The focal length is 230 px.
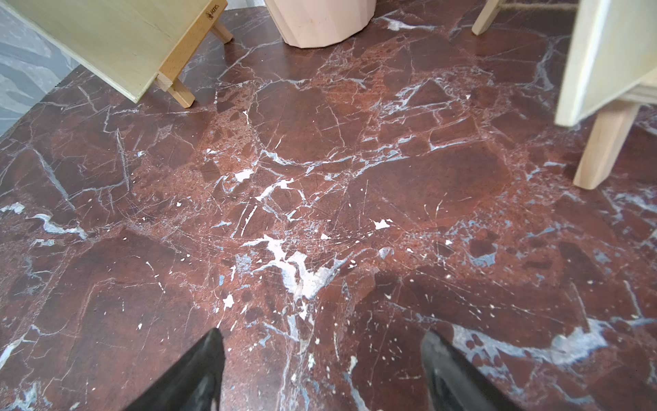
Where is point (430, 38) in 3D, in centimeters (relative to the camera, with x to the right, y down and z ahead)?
(14.3, -20.5, 30.0)

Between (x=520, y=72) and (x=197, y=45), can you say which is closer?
(x=520, y=72)

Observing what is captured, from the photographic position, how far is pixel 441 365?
0.262 feet

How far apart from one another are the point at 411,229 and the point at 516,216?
0.256 ft

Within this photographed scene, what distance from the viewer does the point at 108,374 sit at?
0.19 meters

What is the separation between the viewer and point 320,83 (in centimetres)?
30.4

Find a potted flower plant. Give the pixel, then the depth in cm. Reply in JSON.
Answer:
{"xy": [319, 21], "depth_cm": 30.4}

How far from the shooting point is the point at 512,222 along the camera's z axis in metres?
0.18

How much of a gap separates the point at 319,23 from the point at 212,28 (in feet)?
0.69

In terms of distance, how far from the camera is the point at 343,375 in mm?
154

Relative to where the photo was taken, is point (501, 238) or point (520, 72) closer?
point (501, 238)

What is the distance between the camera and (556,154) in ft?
0.64

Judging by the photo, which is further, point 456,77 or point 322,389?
point 456,77

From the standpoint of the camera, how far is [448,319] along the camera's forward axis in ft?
0.51

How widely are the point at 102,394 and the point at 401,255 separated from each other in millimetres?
255

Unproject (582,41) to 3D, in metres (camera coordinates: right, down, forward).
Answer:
(0.128, -0.075, 0.112)

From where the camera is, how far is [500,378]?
13.8cm

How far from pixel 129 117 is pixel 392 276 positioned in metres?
0.44
